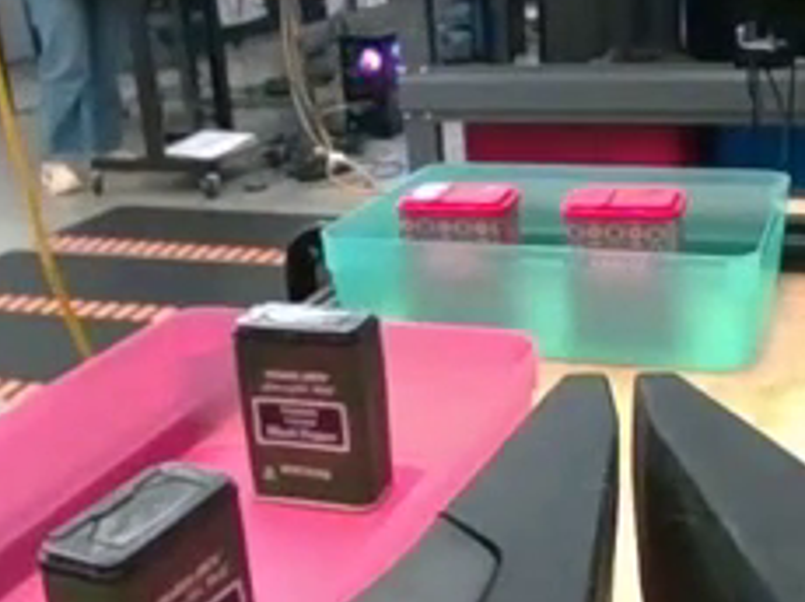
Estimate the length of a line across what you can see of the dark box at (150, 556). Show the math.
Actual size ≈ 6.2 cm
Edges: (40, 556), (243, 556)
Apparent size = 243 - 40 = 203 px
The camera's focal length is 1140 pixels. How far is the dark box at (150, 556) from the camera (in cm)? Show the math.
Distance from the camera = focal length × actual size / apparent size = 1140 × 6.2 / 203 = 34.8 cm
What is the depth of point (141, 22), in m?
4.543
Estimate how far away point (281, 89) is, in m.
5.454
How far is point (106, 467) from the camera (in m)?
0.492
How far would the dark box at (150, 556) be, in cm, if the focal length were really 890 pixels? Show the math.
Distance from the camera = focal length × actual size / apparent size = 890 × 6.2 / 203 = 27.2 cm
